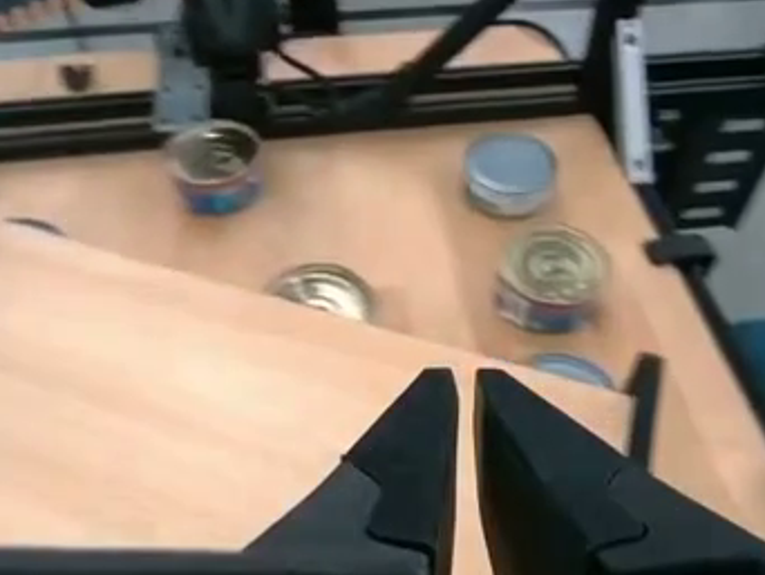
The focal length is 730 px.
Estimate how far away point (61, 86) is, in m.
0.774
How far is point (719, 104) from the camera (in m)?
0.798
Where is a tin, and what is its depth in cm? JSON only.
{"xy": [555, 258], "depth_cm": 57.0}
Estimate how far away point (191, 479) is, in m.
0.330
